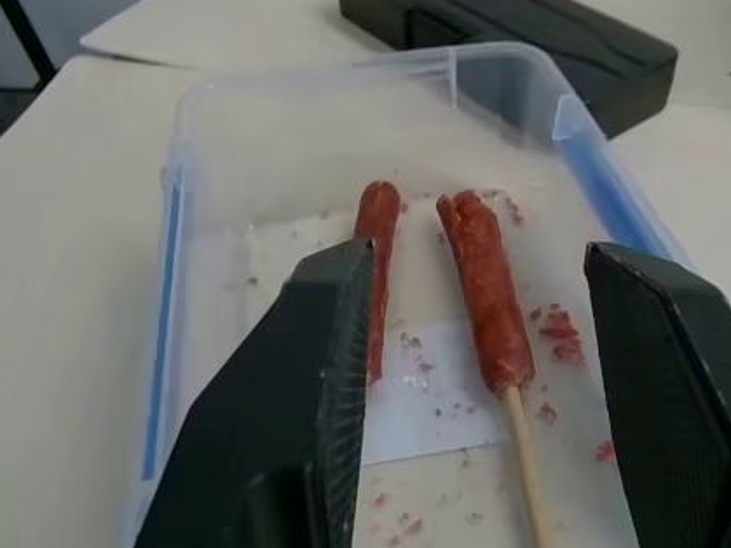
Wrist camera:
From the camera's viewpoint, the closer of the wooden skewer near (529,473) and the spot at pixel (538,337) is the wooden skewer near (529,473).
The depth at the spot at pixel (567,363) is 22.6 cm.
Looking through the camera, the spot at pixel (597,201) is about 22.5 cm away.
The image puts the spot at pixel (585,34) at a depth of 34.0 cm.
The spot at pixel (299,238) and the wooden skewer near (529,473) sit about 13.8 cm from each other.
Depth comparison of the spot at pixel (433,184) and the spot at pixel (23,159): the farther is the spot at pixel (23,159).
